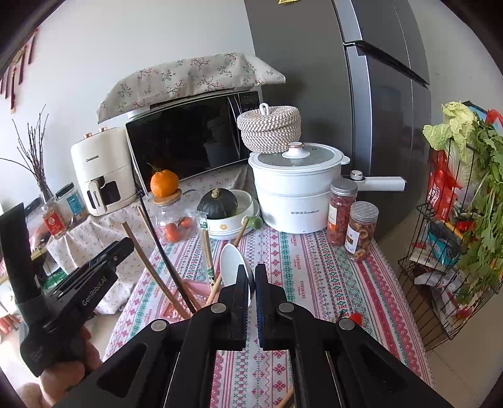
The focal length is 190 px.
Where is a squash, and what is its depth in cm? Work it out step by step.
Position in the image: (219, 203)
Opposite edges: (199, 203), (237, 203)
Span in the image = 237 - 199 = 38 px
Physical span ~ 9.9 cm
Distance from the camera = focal length * physical span / span in the image = 190 * 9.9 / 38 = 49.5 cm
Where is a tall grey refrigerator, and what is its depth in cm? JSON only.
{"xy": [357, 101], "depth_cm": 42.8}
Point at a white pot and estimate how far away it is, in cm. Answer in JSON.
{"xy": [292, 180], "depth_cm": 37.9}
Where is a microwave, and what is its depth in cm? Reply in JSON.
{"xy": [189, 136], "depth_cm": 54.5}
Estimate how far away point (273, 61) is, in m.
0.636
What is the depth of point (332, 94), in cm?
49.4
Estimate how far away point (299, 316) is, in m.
0.074
